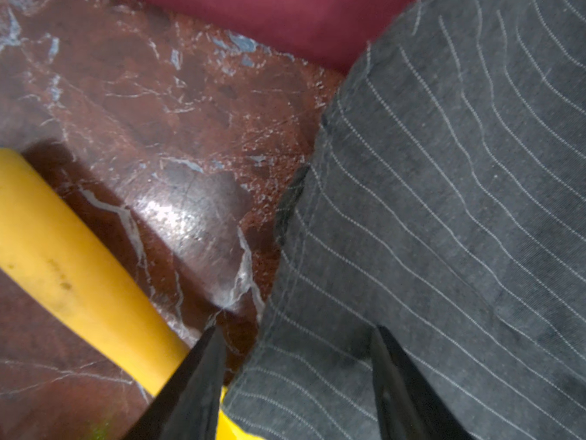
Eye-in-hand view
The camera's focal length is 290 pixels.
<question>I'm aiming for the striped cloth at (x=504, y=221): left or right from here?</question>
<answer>The answer is right.</answer>
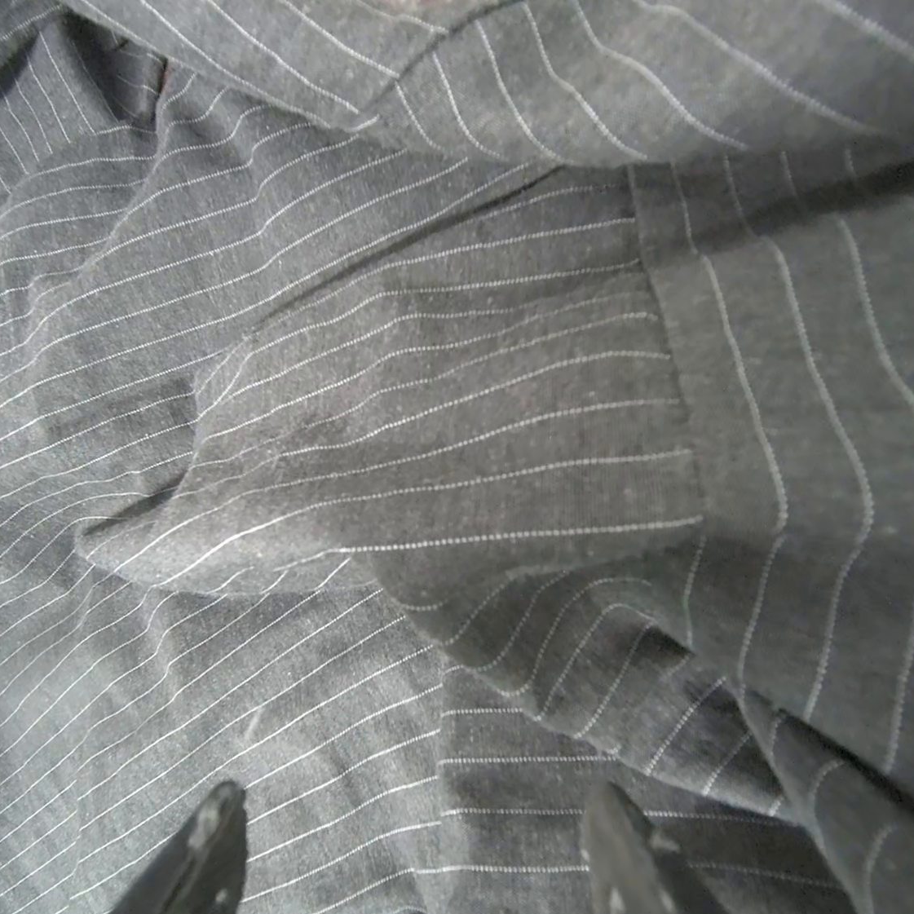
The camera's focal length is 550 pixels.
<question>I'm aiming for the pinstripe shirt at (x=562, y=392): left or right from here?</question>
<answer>The answer is right.</answer>
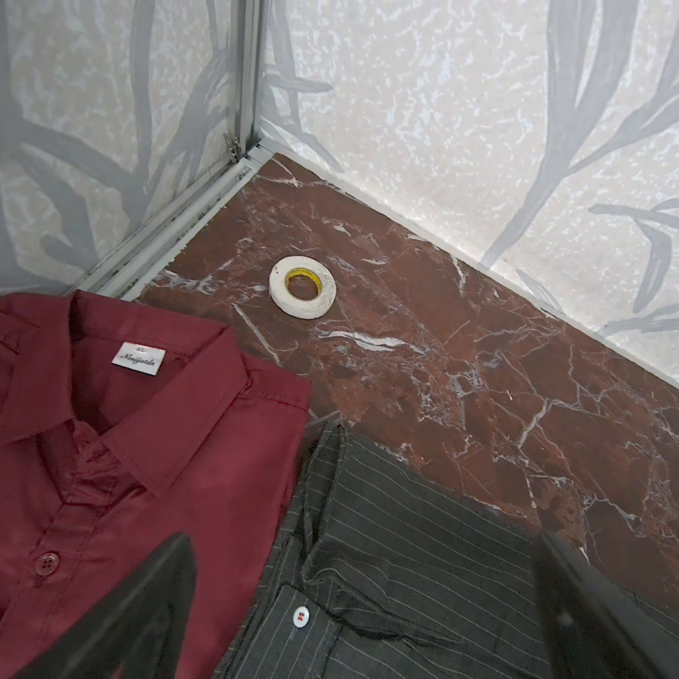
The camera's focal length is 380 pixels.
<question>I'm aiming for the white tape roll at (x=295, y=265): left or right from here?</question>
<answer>The answer is left.</answer>
